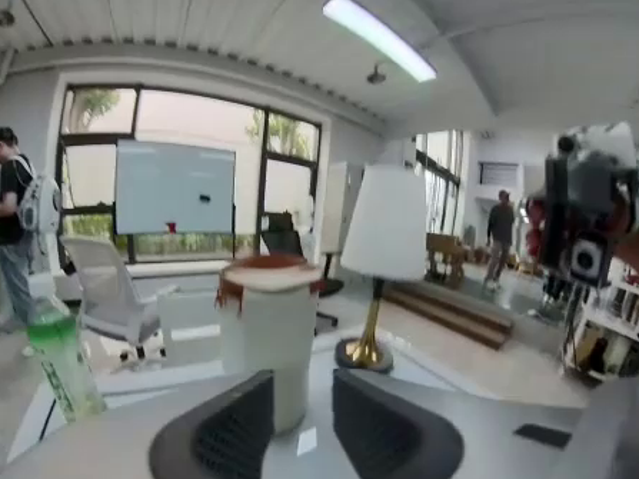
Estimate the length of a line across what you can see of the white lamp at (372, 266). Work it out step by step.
True size ≈ 14.1 cm
Edge pixels: (342, 265), (425, 269)
Apparent size = √((425 - 342)² + (269 - 265)²) = 83 px
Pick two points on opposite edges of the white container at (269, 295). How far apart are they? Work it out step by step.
True size ≈ 10.8 cm
Edge pixels: (221, 336), (310, 347)
Apparent size = √((310 - 221)² + (347 - 336)²) = 90 px
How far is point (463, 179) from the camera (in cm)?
611.0
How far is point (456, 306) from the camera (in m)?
2.439
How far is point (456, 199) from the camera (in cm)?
634.2
